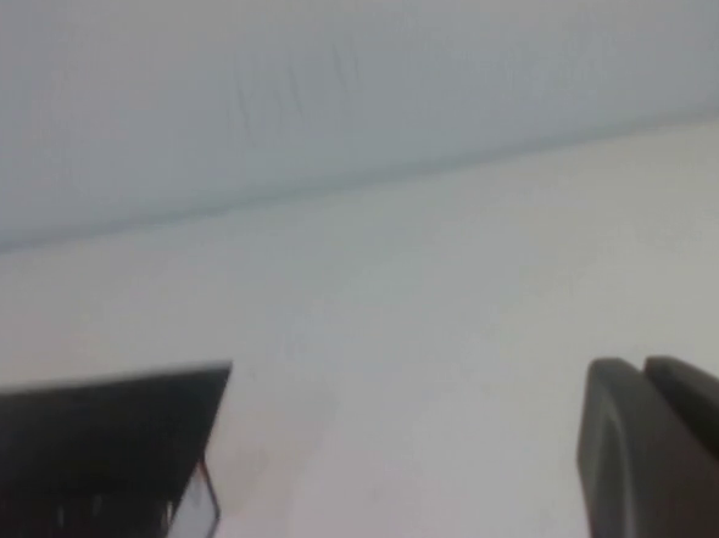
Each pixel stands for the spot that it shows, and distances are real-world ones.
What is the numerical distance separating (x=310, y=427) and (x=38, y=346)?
291 mm

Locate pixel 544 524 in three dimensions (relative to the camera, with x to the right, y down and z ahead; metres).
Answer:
(0.089, 0.124, 0.357)

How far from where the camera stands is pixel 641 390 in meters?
0.103

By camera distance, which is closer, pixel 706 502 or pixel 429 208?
pixel 706 502

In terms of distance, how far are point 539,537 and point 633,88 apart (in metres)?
0.532

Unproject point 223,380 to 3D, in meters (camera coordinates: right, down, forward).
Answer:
(-0.082, 0.067, 0.441)

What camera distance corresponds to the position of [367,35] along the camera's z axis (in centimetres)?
69.8

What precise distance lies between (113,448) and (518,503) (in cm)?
22.2

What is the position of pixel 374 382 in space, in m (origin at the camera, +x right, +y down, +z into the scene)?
(0.010, 0.076, 0.484)

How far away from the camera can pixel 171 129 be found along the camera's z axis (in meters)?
0.750

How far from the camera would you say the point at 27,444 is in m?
0.431

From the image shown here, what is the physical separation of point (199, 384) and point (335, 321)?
145 mm

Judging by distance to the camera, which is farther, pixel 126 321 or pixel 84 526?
pixel 126 321

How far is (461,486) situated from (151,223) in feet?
1.728

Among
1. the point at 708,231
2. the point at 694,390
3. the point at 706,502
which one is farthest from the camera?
the point at 708,231

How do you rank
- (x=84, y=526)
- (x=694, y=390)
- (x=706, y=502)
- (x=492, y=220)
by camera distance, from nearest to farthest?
(x=706, y=502) → (x=694, y=390) → (x=84, y=526) → (x=492, y=220)

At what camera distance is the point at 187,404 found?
0.431 m

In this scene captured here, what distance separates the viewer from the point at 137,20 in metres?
0.687

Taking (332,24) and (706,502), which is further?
(332,24)

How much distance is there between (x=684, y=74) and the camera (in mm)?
737

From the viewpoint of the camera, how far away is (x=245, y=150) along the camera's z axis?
0.765m

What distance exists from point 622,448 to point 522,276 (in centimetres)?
48.6

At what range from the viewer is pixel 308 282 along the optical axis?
63.1cm
